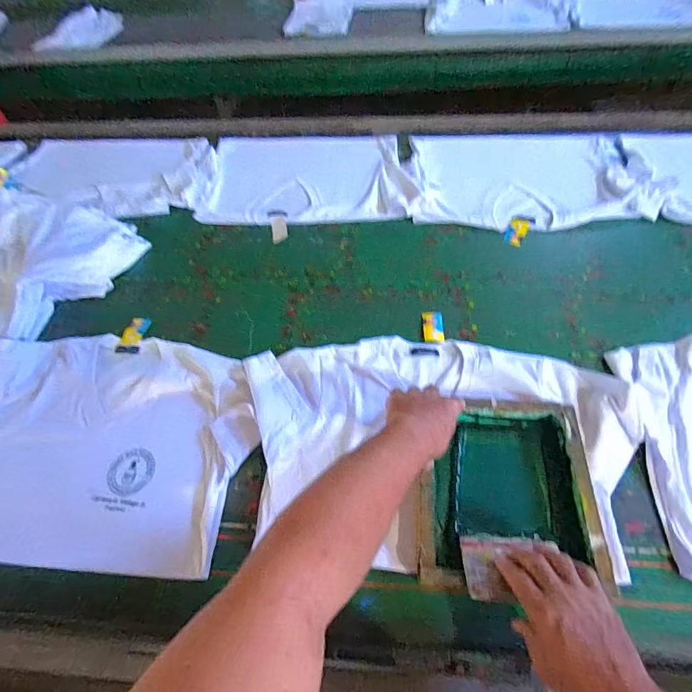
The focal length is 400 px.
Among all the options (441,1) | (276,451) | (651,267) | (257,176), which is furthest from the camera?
(441,1)

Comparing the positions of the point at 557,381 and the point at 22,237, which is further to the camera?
the point at 22,237

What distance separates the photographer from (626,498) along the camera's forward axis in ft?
1.94

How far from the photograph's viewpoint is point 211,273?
35.43 inches

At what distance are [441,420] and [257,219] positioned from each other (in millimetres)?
699

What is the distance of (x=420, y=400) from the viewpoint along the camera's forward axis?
536 mm

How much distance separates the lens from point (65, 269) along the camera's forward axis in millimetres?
848

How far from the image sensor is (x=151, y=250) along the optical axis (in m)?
0.94

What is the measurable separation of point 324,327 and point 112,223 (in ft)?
1.83

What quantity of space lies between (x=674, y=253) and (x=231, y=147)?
1124 mm

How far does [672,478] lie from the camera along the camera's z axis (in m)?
0.59

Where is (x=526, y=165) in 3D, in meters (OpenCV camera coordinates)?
(0.469, -0.469, 1.049)

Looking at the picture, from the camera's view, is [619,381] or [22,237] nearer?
[619,381]

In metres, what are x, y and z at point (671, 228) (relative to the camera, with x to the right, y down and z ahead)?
(0.724, -0.262, 0.898)

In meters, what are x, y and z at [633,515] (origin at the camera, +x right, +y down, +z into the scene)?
(0.413, 0.242, 0.578)

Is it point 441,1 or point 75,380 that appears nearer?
point 75,380

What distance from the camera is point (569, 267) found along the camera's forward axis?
84.7 cm

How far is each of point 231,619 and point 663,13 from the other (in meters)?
2.22

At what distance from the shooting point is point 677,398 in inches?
25.80

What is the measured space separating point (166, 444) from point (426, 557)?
0.44 meters

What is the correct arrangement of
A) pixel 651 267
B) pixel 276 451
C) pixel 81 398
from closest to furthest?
pixel 276 451, pixel 81 398, pixel 651 267

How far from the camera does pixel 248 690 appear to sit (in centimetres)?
23.5

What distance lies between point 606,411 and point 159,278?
89.5cm
